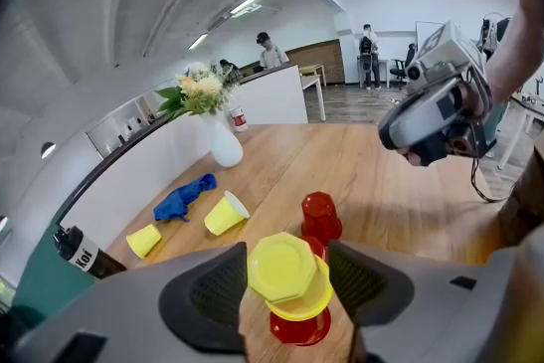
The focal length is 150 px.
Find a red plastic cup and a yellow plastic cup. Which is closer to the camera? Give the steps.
Red plastic cup: pixel (322, 224), depth ≈ 20.5 cm
Yellow plastic cup: pixel (230, 212), depth ≈ 27.6 cm
Comparison: 20.5 < 27.6
Closer: red plastic cup
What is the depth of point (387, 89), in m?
3.21
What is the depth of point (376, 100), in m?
2.68
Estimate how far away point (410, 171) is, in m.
0.30
